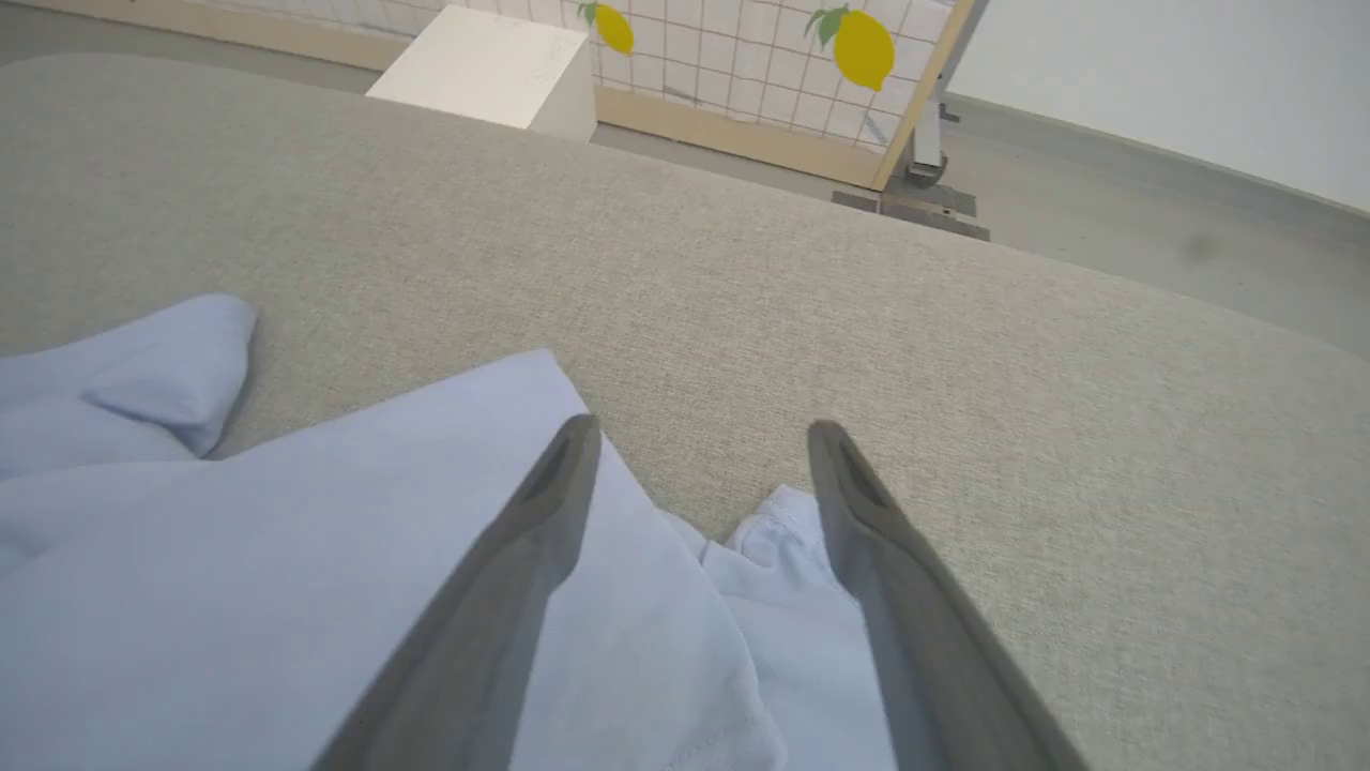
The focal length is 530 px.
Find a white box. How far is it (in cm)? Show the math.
Position in the image: (492, 67)
Edge pixels: (406, 49), (592, 89)
Apparent span = √((592 - 406)² + (89 - 49)²) = 190 px
Actual span ≈ 23.3 cm
Depth = focal length × actual span / apparent span = 530 × 23.3 / 190 = 65.0 cm
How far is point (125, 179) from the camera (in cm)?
27.3
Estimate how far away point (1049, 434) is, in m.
0.237
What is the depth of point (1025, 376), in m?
0.251
